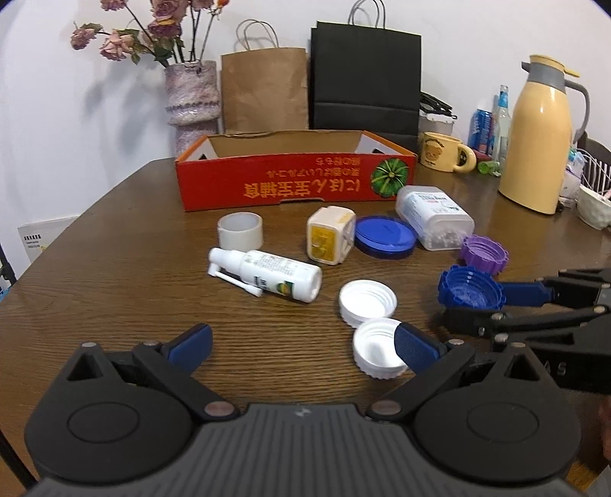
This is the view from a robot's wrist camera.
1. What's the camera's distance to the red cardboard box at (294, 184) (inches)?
approximately 14.3 in
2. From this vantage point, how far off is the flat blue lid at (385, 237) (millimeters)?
approximately 276 mm
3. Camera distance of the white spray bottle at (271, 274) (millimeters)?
approximately 210 mm
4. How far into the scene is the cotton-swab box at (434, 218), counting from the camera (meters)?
approximately 0.268 m
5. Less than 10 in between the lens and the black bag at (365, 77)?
no
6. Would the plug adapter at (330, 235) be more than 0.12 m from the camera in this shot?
yes
